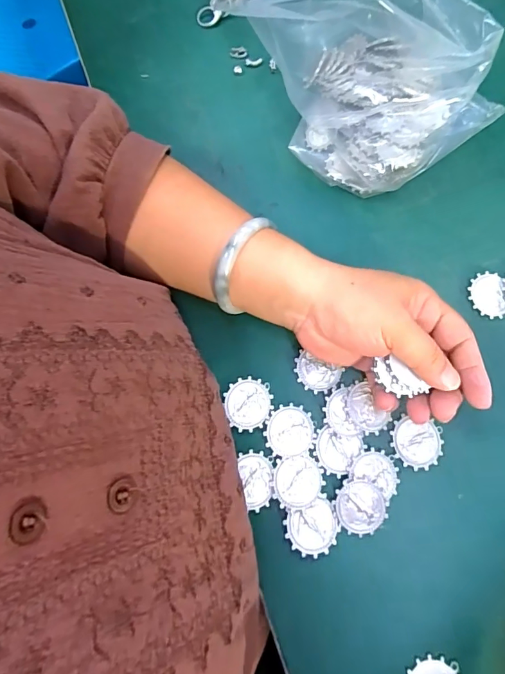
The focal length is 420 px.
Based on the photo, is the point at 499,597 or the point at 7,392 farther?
the point at 499,597

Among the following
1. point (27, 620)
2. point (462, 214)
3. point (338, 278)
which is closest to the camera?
point (27, 620)

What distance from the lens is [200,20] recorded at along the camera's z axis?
0.365 meters

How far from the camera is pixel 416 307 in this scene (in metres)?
0.246

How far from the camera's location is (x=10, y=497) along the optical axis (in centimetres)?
18.3

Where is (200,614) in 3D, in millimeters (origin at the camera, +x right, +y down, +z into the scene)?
(-19, 110, 217)

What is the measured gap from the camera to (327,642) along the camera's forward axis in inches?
11.57

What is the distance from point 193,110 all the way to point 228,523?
322 mm

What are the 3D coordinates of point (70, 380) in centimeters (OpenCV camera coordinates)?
(-7.6, 1.3, 20.0)

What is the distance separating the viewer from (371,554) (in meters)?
0.294

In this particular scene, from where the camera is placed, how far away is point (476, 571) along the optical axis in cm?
28.6

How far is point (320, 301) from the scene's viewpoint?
0.246 meters

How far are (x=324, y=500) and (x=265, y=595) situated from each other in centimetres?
6.2

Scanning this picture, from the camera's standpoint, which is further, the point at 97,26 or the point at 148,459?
the point at 97,26

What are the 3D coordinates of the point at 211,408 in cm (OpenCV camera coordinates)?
(-2.1, 3.4, 26.4)

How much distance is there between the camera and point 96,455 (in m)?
0.205

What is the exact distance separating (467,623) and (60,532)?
23.8 cm

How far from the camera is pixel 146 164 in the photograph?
10.72 inches

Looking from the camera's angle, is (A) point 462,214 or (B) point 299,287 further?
(A) point 462,214

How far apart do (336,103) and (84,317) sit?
0.798 feet

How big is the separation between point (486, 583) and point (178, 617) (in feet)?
0.622

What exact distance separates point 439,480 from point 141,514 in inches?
7.44

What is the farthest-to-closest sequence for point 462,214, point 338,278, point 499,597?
point 462,214
point 499,597
point 338,278
